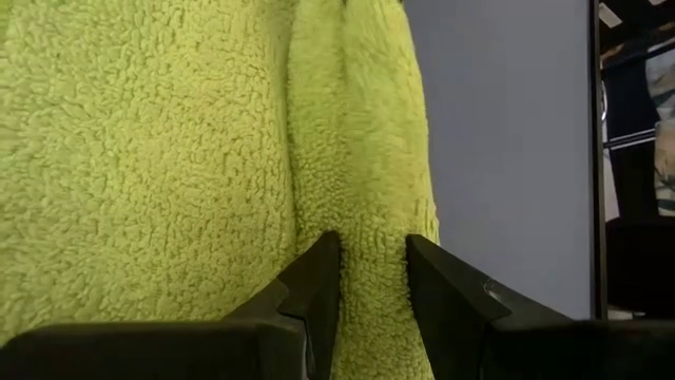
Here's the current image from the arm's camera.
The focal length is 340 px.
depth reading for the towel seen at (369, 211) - 100 mm
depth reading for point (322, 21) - 108 mm
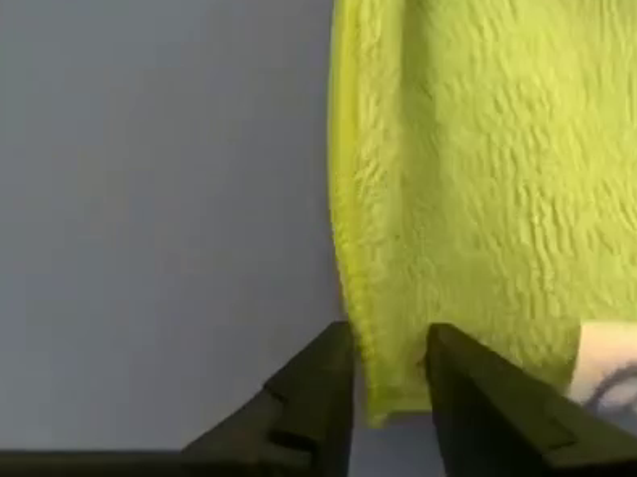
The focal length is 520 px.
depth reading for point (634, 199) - 109 mm
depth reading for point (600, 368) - 104 mm
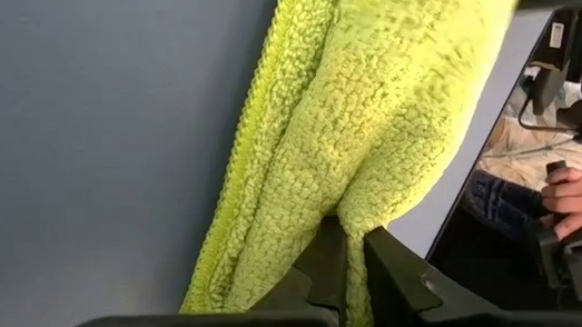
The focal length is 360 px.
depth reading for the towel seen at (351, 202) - 98 mm
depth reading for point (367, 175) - 98 mm
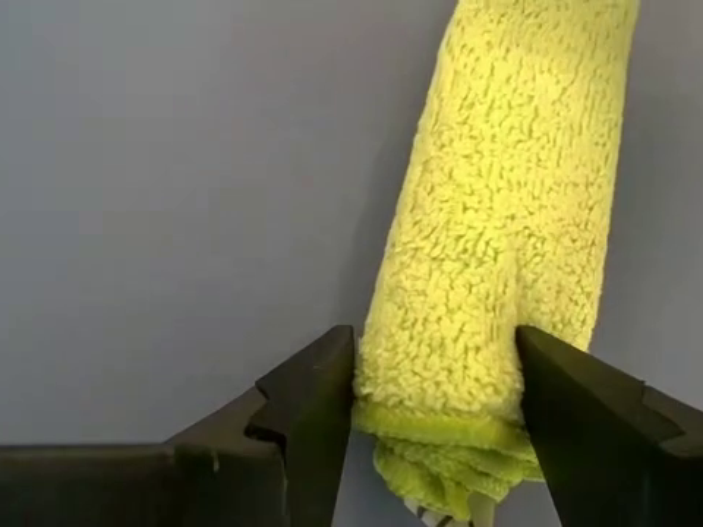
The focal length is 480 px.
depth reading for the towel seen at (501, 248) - 110 mm
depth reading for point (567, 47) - 117 mm
